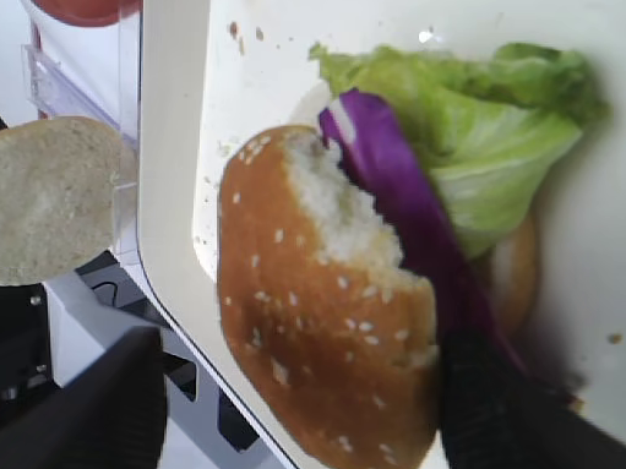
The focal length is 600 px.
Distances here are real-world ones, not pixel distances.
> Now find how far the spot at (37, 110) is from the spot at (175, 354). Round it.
Around 0.20 metres.
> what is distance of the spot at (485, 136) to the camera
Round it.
Around 0.13 metres.
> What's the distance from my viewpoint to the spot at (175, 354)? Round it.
Around 0.46 metres.
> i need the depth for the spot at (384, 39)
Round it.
Around 0.17 metres.
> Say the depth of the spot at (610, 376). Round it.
Around 0.15 metres.
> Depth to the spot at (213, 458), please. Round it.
Around 0.45 metres.
